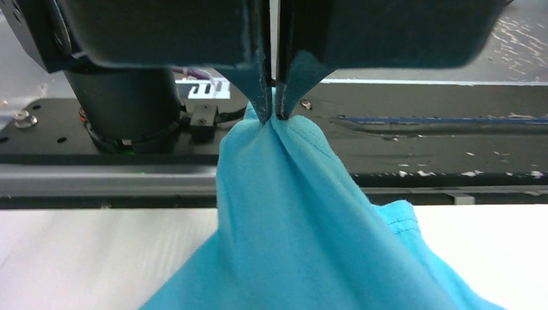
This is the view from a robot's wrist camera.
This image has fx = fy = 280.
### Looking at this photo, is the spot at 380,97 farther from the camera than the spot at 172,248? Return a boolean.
True

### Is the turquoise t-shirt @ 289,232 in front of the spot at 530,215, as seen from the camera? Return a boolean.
True

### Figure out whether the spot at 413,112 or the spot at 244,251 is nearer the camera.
The spot at 244,251.

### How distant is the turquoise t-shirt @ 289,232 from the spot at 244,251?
About 2.6 cm.

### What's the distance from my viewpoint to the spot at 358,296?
About 12.9 cm.

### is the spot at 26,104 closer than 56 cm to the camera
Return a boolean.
True

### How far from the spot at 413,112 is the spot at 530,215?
About 11.3 cm.

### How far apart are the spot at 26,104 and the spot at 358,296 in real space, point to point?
About 30.9 cm.

